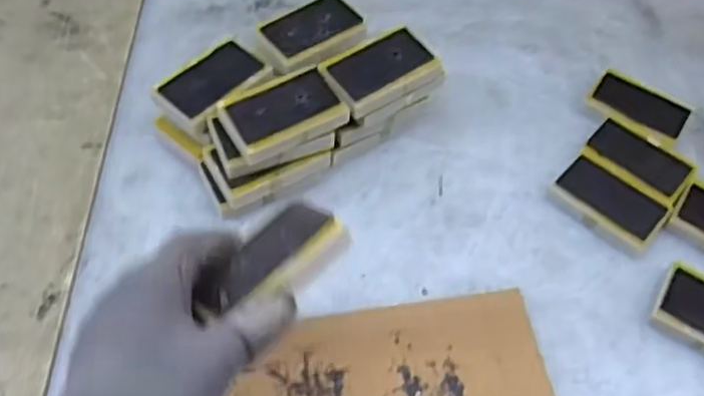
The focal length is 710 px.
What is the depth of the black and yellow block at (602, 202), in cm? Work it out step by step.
Opposite edges: (564, 171), (657, 231)
Physical size ≈ 8.5 cm
Size in pixels = sqrt((657 - 564)^2 + (231 - 171)^2) = 111 px
Depth = focal length * physical size / size in pixels = 710 * 8.5 / 111 = 54.4 cm
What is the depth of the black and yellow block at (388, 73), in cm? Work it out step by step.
Opposite edges: (338, 95), (427, 48)
Physical size ≈ 7.6 cm
Size in pixels = sqrt((427 - 338)^2 + (95 - 48)^2) = 101 px
Depth = focal length * physical size / size in pixels = 710 * 7.6 / 101 = 53.4 cm
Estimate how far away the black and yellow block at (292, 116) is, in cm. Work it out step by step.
Opposite edges: (230, 137), (334, 92)
Physical size ≈ 8.0 cm
Size in pixels = sqrt((334 - 230)^2 + (137 - 92)^2) = 113 px
Depth = focal length * physical size / size in pixels = 710 * 8.0 / 113 = 50.3 cm
